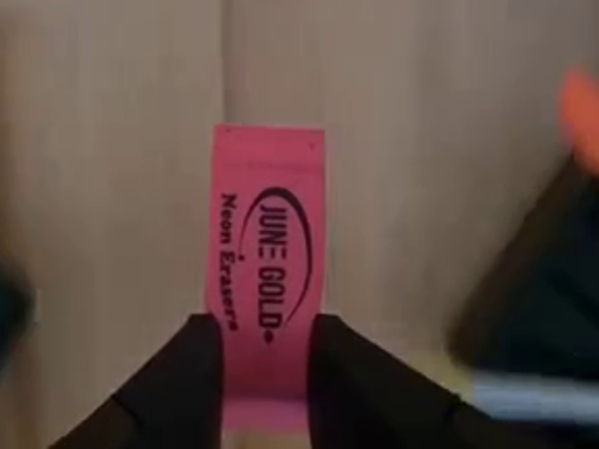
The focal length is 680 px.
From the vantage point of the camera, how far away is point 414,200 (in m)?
0.243

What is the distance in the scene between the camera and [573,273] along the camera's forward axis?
20.4cm

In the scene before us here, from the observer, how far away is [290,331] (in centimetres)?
10.3

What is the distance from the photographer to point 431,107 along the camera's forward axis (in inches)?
9.52

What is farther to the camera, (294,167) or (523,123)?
(523,123)

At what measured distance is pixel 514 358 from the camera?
19.7 cm

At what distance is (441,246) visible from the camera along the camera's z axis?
24.5cm

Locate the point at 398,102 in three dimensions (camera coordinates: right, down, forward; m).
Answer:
(0.033, -0.042, 0.240)

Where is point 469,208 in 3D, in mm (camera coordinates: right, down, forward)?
(58, -5, 246)

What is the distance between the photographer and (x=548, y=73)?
248 millimetres

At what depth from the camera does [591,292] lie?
208 millimetres

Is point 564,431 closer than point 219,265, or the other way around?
point 219,265

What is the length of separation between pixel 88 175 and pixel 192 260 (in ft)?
0.152

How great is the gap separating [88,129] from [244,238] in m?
0.139

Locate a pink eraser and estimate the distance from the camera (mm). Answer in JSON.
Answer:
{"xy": [265, 262], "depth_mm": 105}

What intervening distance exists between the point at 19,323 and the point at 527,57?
0.652ft

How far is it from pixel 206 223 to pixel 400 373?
0.509ft

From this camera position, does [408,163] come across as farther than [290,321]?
Yes
